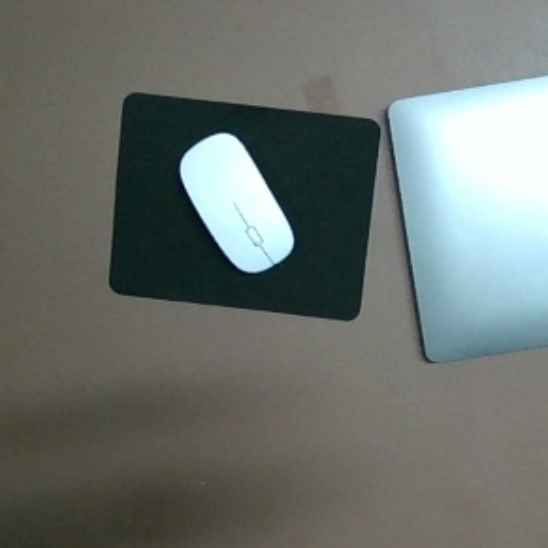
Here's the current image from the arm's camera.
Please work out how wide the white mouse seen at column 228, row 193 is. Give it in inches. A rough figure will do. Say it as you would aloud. Two inches.
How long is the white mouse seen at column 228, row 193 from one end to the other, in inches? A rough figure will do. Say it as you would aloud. Four inches.
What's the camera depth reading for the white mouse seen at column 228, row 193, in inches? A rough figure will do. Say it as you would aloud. Twenty-two inches.
